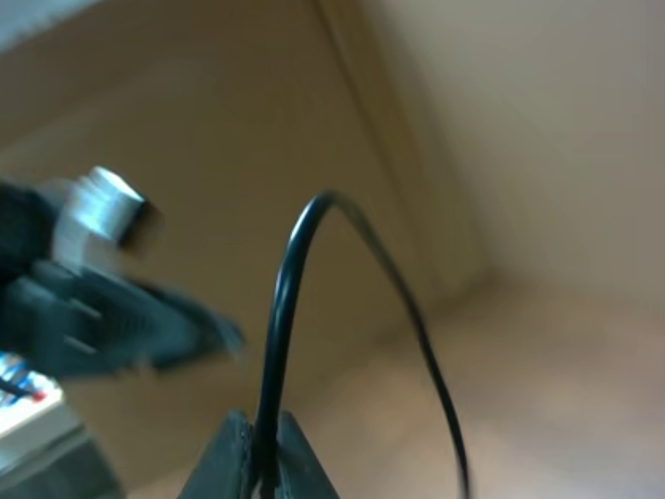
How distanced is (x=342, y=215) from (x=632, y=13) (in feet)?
1.606

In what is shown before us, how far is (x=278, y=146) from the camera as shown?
85.4cm

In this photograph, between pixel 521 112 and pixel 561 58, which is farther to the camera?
pixel 521 112

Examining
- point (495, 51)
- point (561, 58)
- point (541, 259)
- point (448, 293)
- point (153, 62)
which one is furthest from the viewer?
point (448, 293)

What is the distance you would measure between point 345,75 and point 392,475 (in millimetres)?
616

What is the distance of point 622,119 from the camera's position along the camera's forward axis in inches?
24.23

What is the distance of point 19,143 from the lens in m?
0.733

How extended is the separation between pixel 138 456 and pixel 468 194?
2.444 ft

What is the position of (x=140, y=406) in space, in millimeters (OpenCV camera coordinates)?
(-327, 267, 843)

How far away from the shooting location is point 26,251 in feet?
1.148

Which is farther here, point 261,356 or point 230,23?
point 261,356

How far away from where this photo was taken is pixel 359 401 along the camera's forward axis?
2.724 feet

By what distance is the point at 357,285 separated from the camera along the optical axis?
3.079 ft

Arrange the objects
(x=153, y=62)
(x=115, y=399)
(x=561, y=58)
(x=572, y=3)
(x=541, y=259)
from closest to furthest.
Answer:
1. (x=572, y=3)
2. (x=561, y=58)
3. (x=153, y=62)
4. (x=115, y=399)
5. (x=541, y=259)

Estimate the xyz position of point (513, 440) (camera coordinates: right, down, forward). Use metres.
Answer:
(0.210, 0.226, 0.642)

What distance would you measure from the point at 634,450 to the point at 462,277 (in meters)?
0.467

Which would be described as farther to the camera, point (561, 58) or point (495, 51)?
point (495, 51)

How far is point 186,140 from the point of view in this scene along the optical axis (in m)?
0.806

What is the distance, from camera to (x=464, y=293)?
3.260ft

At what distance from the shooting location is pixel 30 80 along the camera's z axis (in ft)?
2.380

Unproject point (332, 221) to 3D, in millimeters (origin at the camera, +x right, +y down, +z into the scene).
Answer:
(-3, -48, 903)

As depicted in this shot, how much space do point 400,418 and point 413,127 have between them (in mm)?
488

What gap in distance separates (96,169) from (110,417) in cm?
41.6
